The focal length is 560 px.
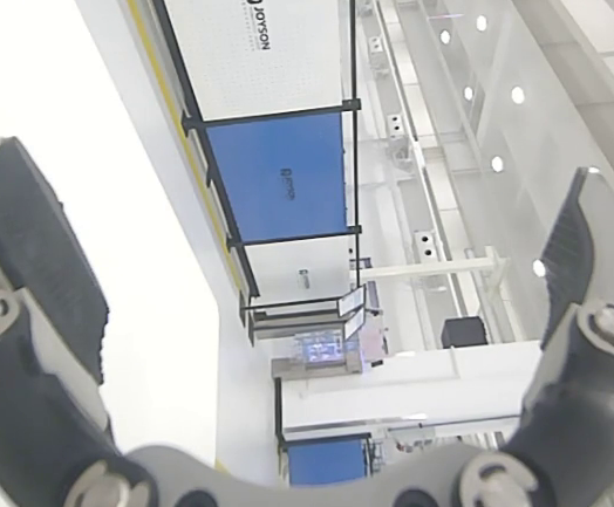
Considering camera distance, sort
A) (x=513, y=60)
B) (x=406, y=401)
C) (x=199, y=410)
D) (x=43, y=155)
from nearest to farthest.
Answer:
(x=43, y=155) → (x=199, y=410) → (x=406, y=401) → (x=513, y=60)

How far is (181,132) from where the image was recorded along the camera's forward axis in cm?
272.9

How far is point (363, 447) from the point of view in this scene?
4.93 meters

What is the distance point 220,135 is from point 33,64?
2388 millimetres

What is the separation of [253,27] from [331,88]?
49.1 cm

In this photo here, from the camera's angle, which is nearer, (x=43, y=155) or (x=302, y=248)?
(x=43, y=155)

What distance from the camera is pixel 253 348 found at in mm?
4184

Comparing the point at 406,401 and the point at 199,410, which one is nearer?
the point at 199,410

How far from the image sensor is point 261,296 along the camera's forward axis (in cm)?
414.1

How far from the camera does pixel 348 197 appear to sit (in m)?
3.20

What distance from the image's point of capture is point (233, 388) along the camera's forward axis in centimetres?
339.6

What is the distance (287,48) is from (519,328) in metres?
4.26

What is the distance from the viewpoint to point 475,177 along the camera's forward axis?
6.49m

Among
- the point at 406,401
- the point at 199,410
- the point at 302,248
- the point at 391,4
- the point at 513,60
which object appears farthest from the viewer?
the point at 391,4

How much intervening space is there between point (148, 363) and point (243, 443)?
3098 millimetres

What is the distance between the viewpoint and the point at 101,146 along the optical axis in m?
0.52

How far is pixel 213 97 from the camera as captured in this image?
8.430 feet

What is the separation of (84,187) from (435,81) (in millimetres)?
6849

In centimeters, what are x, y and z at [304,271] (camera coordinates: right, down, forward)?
(-1.9, 10.9, 387.0)

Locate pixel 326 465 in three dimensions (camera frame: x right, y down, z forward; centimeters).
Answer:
(16.2, 173.7, 492.9)

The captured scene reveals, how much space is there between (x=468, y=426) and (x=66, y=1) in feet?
15.87

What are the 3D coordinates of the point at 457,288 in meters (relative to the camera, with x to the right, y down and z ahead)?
(1.667, 0.354, 6.028)

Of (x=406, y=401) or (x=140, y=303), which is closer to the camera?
(x=140, y=303)
